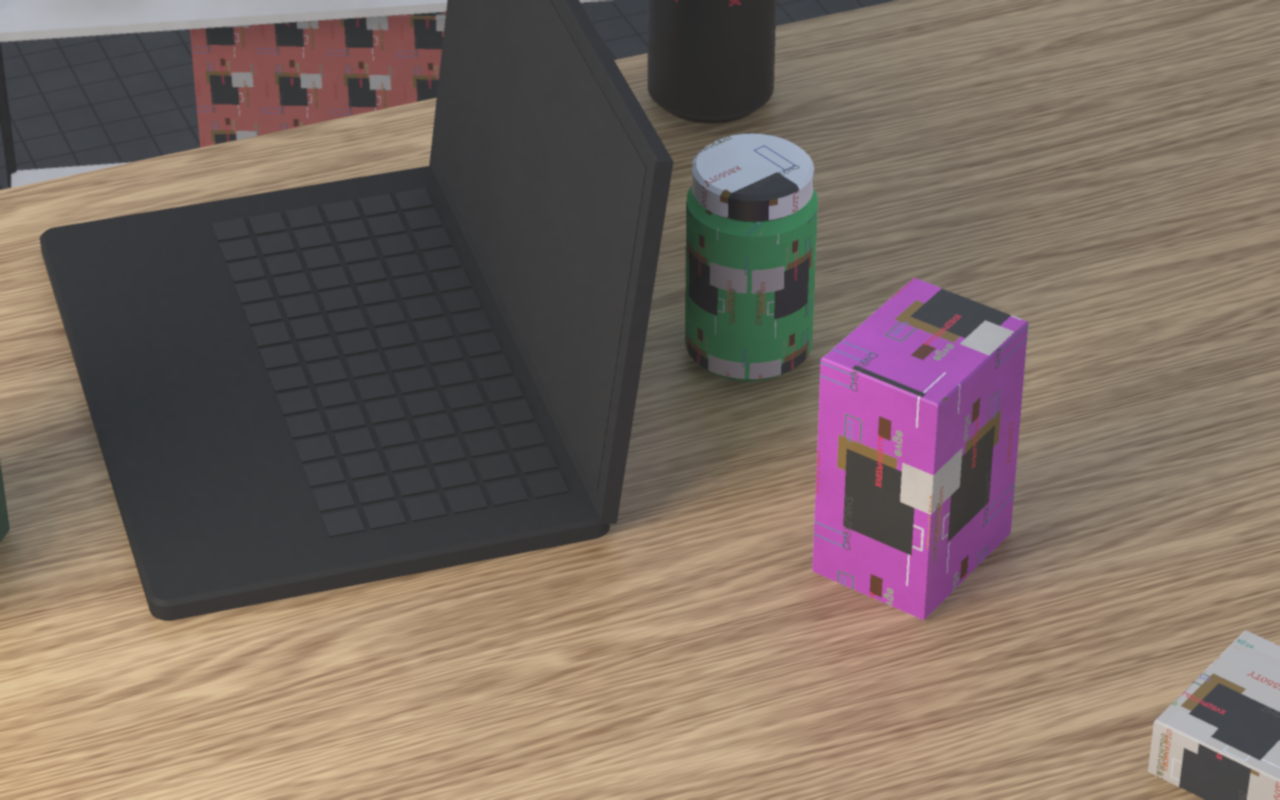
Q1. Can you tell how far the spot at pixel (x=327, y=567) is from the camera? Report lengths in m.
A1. 1.52 m

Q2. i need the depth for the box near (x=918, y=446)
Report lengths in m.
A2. 1.46 m

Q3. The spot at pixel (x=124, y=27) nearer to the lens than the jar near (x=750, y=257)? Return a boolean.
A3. false

